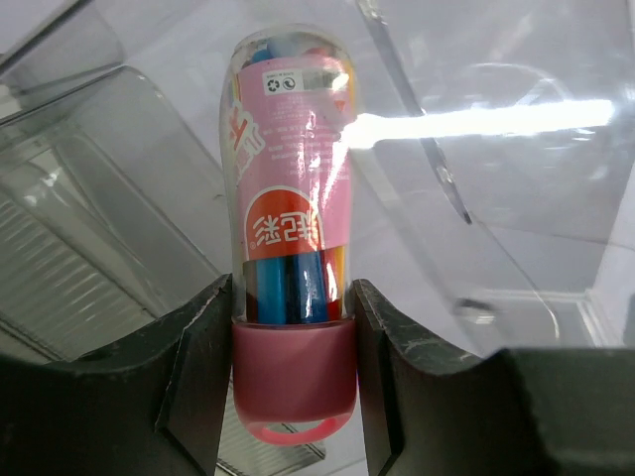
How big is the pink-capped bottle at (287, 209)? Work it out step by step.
True span ≈ 13.1 cm
Edge pixels: (286, 27), (289, 444)
Span in pixels = √((289 - 286)² + (444 - 27)²) = 417 px
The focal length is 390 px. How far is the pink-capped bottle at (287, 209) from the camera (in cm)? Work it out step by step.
Depth = focal length × true span / span in pixels = 390 × 13.1 / 417 = 12.3 cm
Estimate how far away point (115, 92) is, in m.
0.298
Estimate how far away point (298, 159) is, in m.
0.118
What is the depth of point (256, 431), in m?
0.119
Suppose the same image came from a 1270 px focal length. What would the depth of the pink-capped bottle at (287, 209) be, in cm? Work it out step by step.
Depth = focal length × true span / span in pixels = 1270 × 13.1 / 417 = 39.9 cm
